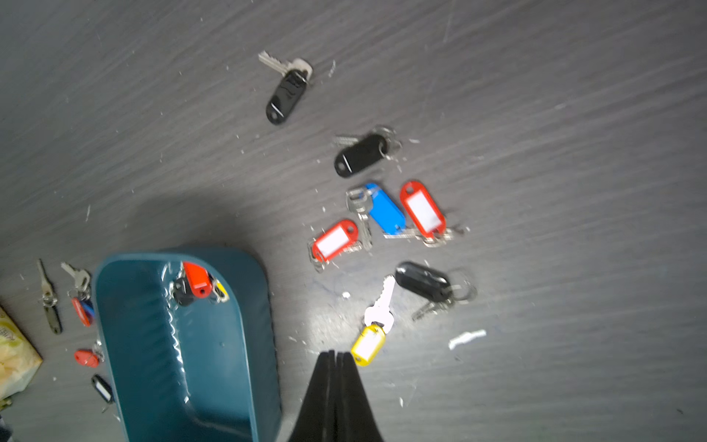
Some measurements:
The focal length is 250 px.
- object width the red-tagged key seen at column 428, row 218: 2.2 centimeters
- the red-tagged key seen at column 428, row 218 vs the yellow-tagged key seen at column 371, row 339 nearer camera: the red-tagged key
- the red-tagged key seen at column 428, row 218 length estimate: 4.9 centimeters
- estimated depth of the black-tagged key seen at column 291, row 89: 21.9 centimeters
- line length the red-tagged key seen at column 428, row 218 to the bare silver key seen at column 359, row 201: 6.1 centimeters
